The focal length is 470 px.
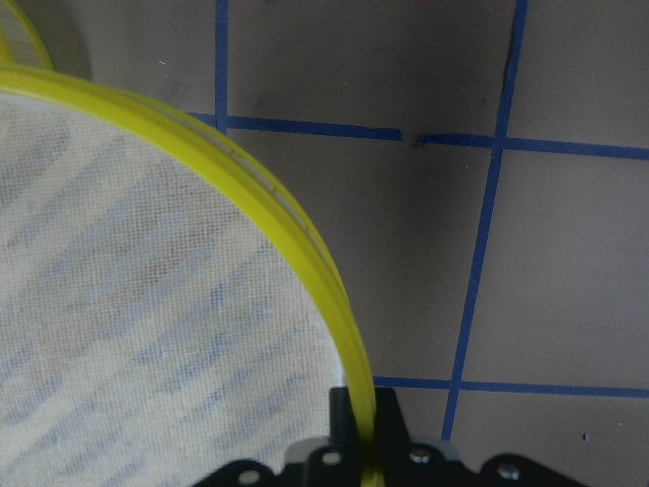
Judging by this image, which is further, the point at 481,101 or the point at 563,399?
the point at 563,399

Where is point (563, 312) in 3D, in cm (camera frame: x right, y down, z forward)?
(22.3, 7.0, 44.9)

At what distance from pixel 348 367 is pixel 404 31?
0.320 meters

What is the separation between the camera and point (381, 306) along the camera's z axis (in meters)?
0.441

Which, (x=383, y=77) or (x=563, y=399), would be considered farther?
(x=563, y=399)

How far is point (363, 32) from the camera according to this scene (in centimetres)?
37.3

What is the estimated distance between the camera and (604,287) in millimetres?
443

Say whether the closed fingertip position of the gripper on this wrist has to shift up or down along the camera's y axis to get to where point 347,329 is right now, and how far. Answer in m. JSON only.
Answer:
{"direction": "up", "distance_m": 0.036}

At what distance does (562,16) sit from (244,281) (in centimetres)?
36.5

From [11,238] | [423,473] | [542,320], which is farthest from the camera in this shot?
[542,320]

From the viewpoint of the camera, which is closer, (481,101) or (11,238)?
(11,238)

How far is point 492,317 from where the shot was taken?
448 millimetres

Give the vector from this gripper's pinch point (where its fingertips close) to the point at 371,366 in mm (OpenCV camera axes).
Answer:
(29, 64, 299)

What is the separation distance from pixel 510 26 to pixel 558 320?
0.887 feet

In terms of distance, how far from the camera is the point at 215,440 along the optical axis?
6.41 inches

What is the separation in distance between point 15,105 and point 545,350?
468 millimetres

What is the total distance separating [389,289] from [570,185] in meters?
0.185

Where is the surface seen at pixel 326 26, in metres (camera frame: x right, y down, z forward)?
(-0.004, -0.169, 0.371)

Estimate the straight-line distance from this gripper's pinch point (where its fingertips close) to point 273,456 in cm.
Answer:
3.5

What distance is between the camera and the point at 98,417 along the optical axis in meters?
0.161

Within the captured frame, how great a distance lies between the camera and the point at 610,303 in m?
0.448

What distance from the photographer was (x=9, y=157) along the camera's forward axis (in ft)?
0.452

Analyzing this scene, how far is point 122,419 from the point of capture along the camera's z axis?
0.528 ft

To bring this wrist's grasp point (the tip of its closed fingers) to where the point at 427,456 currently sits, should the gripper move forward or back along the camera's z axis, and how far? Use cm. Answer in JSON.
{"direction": "back", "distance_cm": 4.8}

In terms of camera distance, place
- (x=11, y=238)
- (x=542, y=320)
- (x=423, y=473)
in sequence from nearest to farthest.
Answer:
1. (x=423, y=473)
2. (x=11, y=238)
3. (x=542, y=320)

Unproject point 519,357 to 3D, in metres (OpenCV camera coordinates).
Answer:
(0.186, 0.115, 0.461)
